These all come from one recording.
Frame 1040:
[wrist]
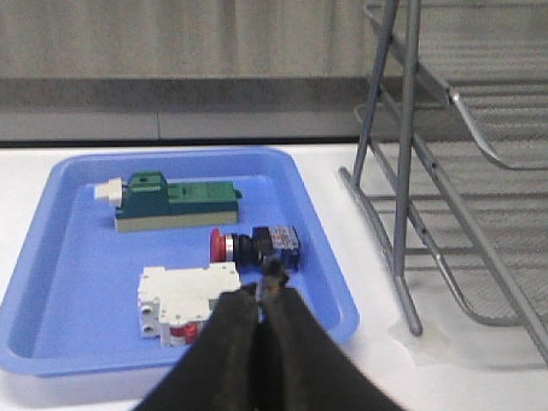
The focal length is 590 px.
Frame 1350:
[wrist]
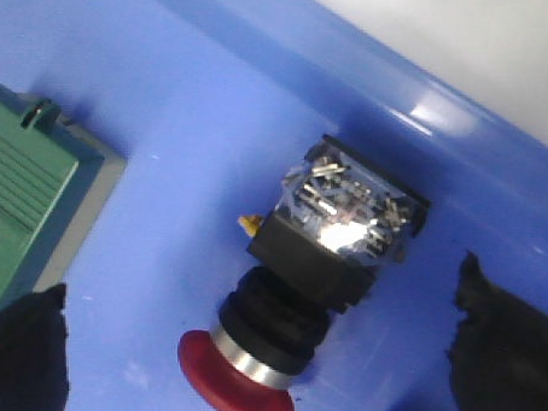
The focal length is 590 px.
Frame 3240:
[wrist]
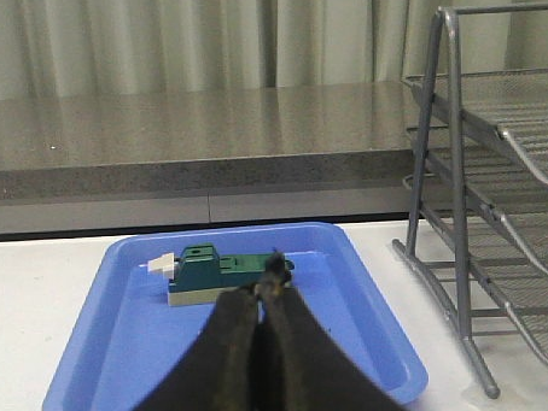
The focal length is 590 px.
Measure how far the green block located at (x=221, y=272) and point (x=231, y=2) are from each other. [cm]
86.7 centimeters
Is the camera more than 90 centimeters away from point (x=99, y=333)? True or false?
False
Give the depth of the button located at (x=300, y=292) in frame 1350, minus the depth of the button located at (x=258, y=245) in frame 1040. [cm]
-35.4 centimeters
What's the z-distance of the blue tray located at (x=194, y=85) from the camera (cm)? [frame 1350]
19.5 centimeters
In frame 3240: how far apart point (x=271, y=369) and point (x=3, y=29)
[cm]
136.5 centimeters
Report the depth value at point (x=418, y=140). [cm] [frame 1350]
16.9 centimeters
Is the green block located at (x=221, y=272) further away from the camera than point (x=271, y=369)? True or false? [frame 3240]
True
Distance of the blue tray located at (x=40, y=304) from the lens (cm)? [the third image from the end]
46.9 centimeters
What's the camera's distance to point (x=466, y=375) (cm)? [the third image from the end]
43.7 centimeters
